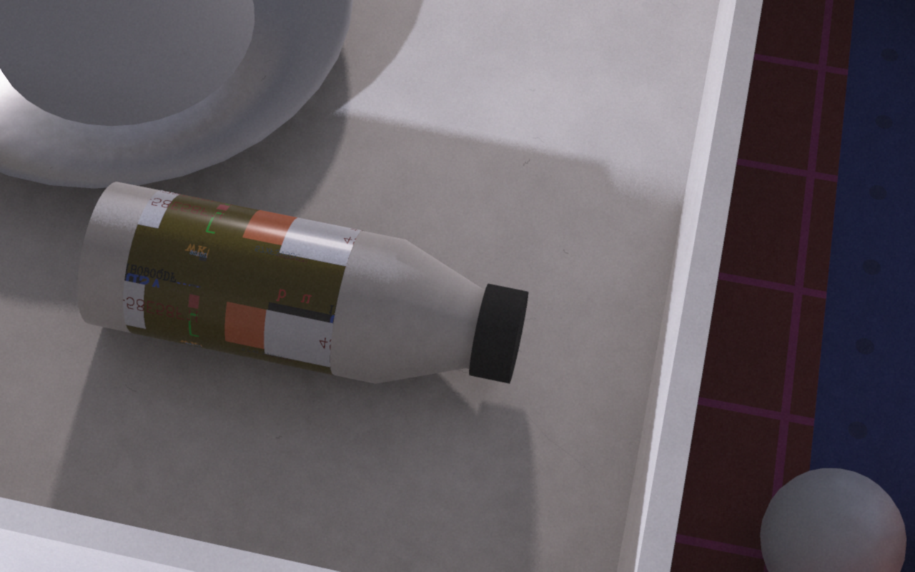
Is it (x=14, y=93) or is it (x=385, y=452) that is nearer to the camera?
(x=385, y=452)

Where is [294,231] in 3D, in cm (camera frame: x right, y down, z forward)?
(-5.1, -1.7, 51.9)

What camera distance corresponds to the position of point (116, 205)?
0.52m

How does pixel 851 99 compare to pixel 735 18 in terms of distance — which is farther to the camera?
pixel 851 99

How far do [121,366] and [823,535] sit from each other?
23.1 cm

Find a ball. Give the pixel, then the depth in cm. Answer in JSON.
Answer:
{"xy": [833, 525], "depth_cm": 47.8}

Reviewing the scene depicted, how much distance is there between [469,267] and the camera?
0.57 metres

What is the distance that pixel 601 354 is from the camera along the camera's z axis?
55.1 cm

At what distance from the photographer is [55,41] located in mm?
609

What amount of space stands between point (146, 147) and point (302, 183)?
0.182 ft

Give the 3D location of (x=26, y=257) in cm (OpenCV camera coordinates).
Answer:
(-14.7, -1.0, 56.5)

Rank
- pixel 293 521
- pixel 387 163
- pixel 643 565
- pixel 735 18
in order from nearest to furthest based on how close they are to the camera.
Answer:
pixel 643 565 → pixel 735 18 → pixel 293 521 → pixel 387 163

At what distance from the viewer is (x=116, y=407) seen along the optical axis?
536 mm

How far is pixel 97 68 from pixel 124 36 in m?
0.02

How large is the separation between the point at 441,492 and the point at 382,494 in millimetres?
19

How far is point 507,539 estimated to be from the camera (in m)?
0.52

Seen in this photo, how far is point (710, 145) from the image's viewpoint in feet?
1.50

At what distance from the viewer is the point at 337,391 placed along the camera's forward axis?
54.1 centimetres
